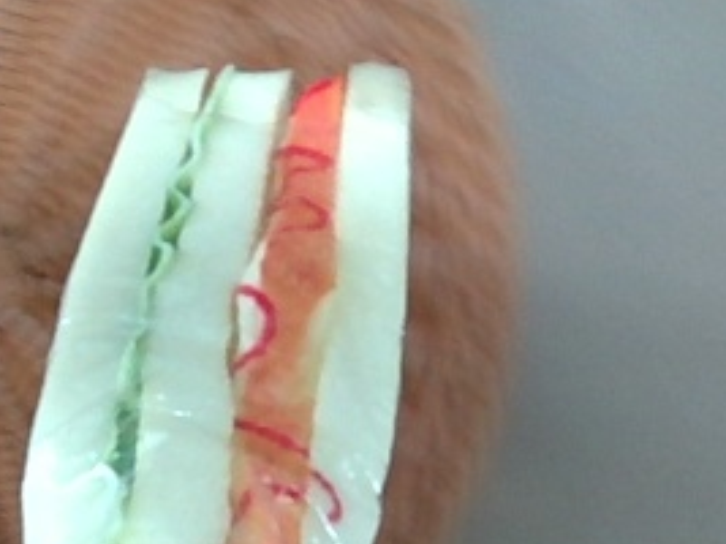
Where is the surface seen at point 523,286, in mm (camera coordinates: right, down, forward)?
(46, 5, 313)

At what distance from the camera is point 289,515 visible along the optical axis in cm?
12.5

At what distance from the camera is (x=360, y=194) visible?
15.0cm

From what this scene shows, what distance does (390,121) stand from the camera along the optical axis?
15.8cm

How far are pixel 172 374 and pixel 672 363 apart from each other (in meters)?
0.218

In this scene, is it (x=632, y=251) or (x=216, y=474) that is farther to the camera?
(x=632, y=251)

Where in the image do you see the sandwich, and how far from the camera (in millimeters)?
(227, 455), 128 millimeters

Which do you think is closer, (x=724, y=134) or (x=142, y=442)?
(x=142, y=442)

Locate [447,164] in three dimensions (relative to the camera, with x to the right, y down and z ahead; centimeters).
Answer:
(1.9, -2.5, 25.6)

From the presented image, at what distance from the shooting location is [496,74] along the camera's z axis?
0.303 meters

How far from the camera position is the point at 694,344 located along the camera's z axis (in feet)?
1.039

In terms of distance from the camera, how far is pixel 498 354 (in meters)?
0.262

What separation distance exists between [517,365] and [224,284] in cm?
19.0

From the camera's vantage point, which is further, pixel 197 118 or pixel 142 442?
pixel 197 118

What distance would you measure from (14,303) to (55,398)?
0.176 m

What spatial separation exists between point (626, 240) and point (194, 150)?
0.187 metres

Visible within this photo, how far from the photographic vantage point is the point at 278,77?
0.164 m

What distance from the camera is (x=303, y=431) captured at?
0.131 meters
